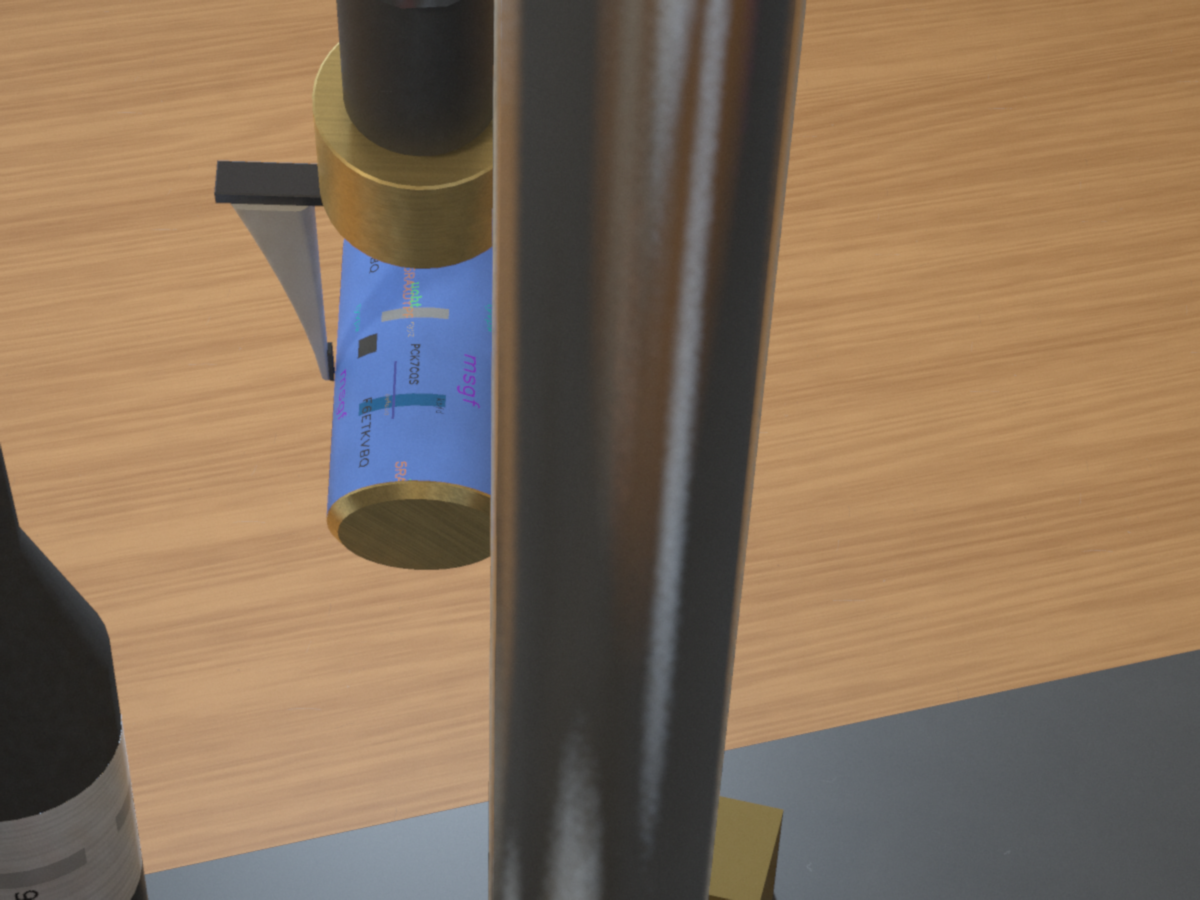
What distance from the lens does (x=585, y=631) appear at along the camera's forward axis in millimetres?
453

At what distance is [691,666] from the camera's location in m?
0.465

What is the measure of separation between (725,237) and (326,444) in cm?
170.8

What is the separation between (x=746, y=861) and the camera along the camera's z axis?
870mm

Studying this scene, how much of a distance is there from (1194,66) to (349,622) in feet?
4.262

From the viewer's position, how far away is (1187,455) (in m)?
2.104

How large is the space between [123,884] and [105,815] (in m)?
0.039

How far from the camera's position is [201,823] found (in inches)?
68.19

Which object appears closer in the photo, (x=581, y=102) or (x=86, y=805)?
(x=581, y=102)

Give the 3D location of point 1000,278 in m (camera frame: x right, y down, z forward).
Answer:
(0.401, -0.172, 2.312)

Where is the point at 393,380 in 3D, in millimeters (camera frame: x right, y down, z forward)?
(-71, -24, 794)

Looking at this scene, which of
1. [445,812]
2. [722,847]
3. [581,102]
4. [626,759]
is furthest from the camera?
[445,812]

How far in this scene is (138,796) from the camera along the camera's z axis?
68.93 inches

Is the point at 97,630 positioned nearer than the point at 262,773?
Yes

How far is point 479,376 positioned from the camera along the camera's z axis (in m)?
0.802

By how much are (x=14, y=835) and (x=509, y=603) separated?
34.5 cm

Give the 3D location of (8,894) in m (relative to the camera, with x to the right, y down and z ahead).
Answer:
(-0.196, 0.147, 0.765)

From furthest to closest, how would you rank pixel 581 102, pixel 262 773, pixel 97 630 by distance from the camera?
1. pixel 262 773
2. pixel 97 630
3. pixel 581 102

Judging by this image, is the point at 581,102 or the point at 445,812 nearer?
the point at 581,102

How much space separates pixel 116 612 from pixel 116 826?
3.766 feet

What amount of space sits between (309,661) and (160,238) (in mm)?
631

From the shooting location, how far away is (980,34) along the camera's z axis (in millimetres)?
2693

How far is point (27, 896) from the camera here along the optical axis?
0.767 m
